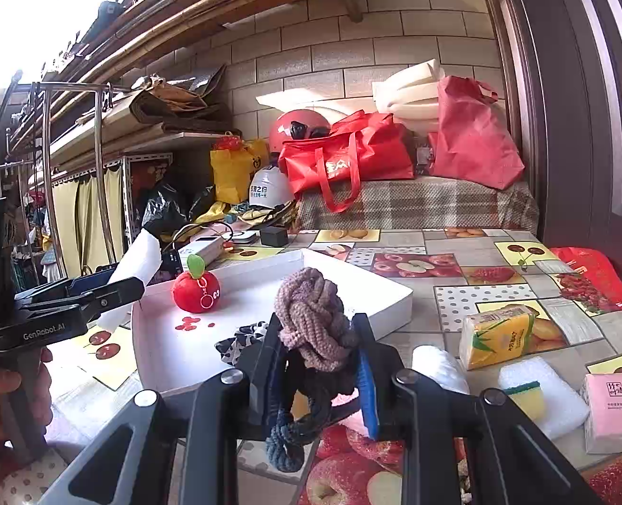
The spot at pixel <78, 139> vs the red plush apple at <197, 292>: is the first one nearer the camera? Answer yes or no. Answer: no
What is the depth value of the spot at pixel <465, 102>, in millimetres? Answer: 670 mm
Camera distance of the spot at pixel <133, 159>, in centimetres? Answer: 106.0 cm
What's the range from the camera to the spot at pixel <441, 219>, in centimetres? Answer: 78.9 cm
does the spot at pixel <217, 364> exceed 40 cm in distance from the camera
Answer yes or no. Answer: no
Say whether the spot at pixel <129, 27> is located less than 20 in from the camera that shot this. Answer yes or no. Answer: no
